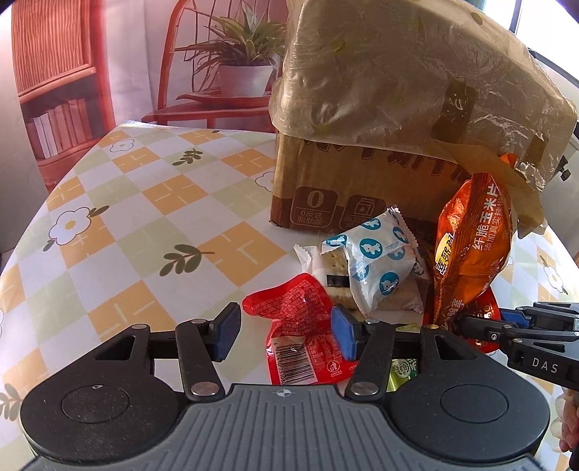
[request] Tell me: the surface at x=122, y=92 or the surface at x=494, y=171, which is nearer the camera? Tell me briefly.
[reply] Closer: the surface at x=494, y=171
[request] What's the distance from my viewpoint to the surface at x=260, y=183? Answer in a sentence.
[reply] I'd estimate 30.0 centimeters.
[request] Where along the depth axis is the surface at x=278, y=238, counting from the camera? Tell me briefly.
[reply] Roughly 24.5 centimeters.
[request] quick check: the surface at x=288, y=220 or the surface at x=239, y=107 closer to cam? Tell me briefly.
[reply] the surface at x=288, y=220
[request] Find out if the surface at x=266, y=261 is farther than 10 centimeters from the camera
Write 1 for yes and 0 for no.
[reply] 1
